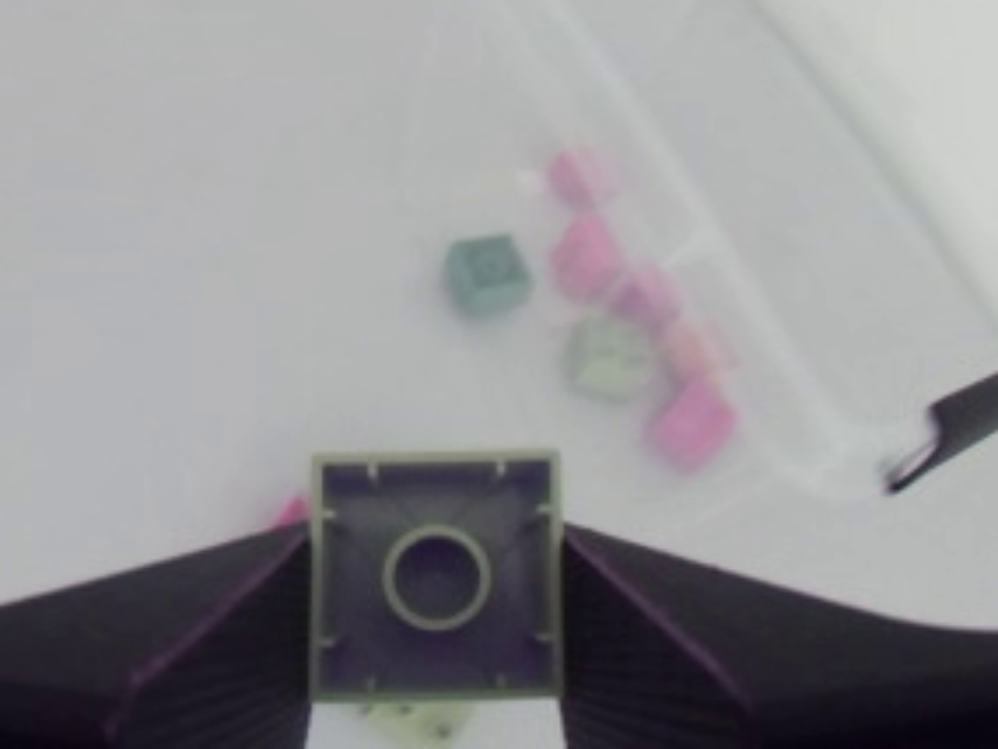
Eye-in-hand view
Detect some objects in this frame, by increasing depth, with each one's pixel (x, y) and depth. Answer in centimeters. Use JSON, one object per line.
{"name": "pink cube", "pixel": [691, 348], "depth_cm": 21.2}
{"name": "pink cube", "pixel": [695, 425], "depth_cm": 22.3}
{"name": "pink cube", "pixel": [646, 295], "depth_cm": 22.8}
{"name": "pink cube", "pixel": [579, 176], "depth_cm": 24.7}
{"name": "teal cube", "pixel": [484, 274], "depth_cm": 36.4}

